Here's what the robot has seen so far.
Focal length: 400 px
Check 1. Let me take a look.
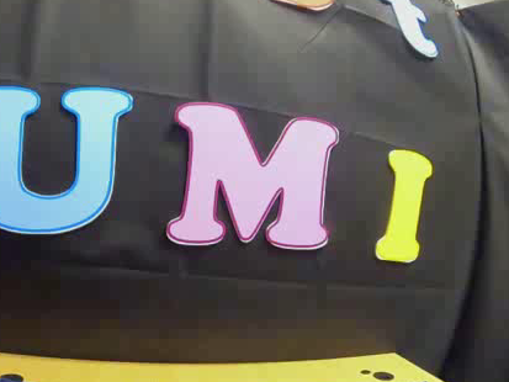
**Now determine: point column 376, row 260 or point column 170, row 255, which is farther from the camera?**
point column 376, row 260

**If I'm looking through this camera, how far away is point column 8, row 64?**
around 646 mm

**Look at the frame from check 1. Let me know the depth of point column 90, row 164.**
around 720 mm

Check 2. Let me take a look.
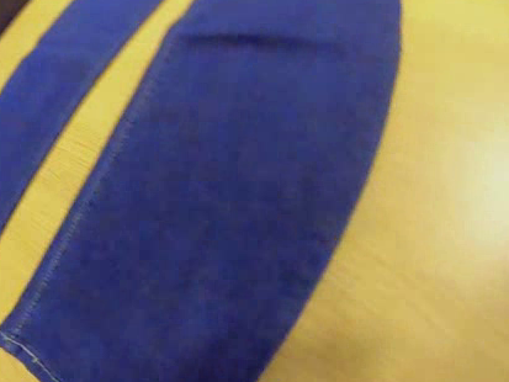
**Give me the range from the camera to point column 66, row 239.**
around 280 mm

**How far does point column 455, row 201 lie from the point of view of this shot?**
around 195 mm

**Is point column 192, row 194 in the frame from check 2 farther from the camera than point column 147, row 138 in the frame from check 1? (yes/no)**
no

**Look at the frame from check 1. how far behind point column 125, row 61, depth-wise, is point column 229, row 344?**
around 128 mm

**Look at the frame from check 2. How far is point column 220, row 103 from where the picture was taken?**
around 277 mm

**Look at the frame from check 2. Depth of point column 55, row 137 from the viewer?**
around 348 mm

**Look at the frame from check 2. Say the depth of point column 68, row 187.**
around 311 mm

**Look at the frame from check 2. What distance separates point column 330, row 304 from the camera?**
around 194 mm

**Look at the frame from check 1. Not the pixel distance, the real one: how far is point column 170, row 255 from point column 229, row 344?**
around 297 mm

